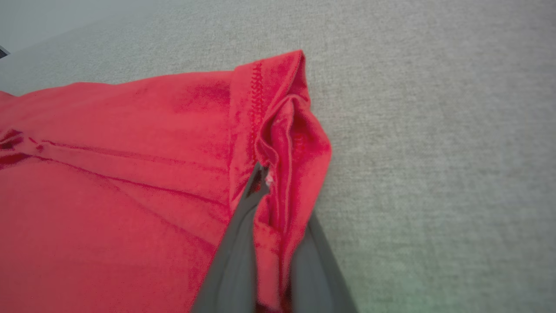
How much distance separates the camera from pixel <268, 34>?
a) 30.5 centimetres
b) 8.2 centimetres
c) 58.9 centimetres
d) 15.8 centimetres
d
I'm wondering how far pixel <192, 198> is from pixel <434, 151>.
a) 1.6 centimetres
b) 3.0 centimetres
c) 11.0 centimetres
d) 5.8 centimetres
c
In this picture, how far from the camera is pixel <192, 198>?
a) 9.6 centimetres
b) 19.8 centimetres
a
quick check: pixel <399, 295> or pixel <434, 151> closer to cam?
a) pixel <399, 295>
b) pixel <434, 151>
a
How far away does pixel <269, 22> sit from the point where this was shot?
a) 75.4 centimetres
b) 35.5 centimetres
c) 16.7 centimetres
c
